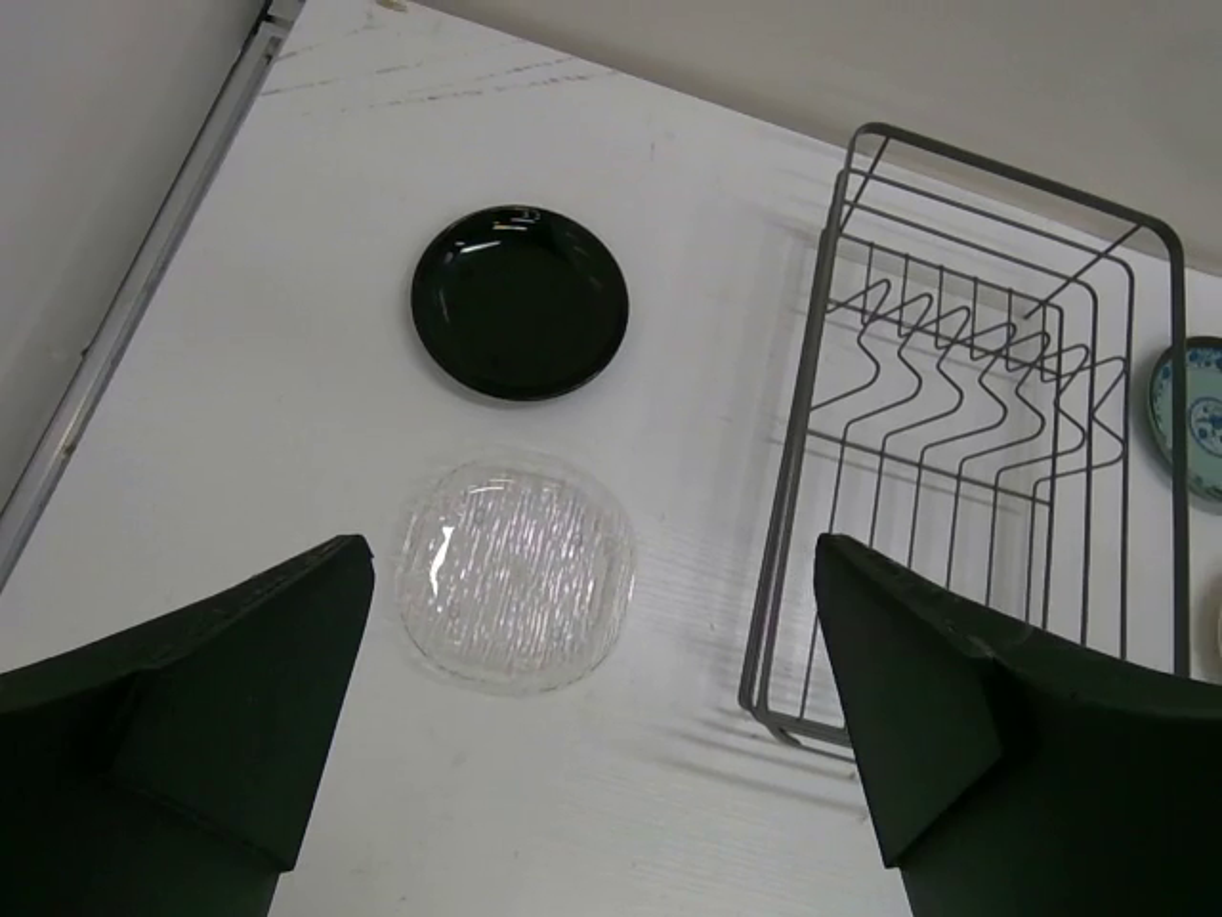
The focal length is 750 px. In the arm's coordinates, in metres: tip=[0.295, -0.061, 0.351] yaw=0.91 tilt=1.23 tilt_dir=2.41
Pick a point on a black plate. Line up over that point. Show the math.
Black plate: at (520, 297)
Going straight down, the gripper lands at: (508, 669)
Error right in the image ≈ -0.003 m
Error up in the image ≈ 0.251 m
Image right, in the arm's axes = (cos(yaw), sin(yaw)) = (cos(0.91), sin(0.91)) = (0.614, 0.790)
Image up, in the arm's axes = (-sin(yaw), cos(yaw)) = (-0.790, 0.614)
Move = error right * image right + error up * image up = -0.003 * (0.614, 0.790) + 0.251 * (-0.790, 0.614) = (-0.200, 0.152) m
Goal = tip + move = (0.295, -0.061) + (-0.200, 0.152) = (0.095, 0.091) m
Length of the move = sqrt((-0.200)^2 + 0.152^2) = 0.251 m
Lined up before the move (within 0.02 m)? 0.251 >= 0.02, so no
